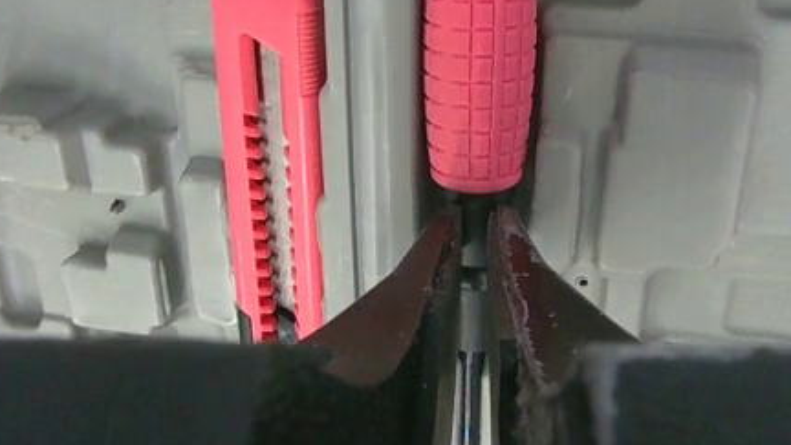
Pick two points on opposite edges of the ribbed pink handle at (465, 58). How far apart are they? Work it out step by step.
True size ≈ 2.1 cm
Endpoints: (423, 58), (535, 58)
Apparent size = 535 - 423 = 112 px
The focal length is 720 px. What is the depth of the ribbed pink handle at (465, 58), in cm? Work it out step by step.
Distance = focal length × true size / apparent size = 720 × 2.1 / 112 = 13.5 cm
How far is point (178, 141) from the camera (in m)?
0.171
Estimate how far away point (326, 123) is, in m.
0.151
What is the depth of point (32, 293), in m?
0.193
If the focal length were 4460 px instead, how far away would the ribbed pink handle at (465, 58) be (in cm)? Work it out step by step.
Distance = focal length × true size / apparent size = 4460 × 2.1 / 112 = 83.6 cm
